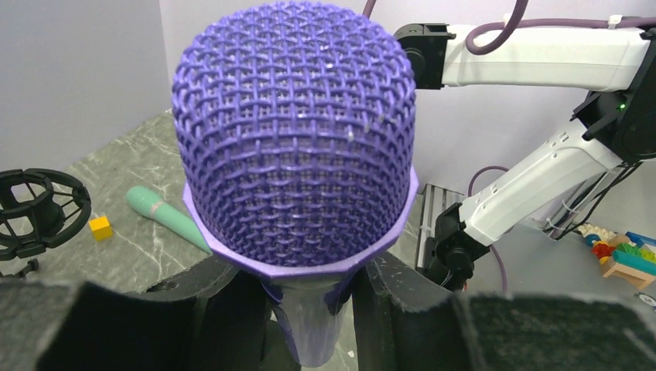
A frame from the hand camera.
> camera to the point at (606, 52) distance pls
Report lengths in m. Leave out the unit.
0.322
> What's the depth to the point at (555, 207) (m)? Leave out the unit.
0.752
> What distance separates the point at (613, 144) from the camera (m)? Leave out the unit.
0.356
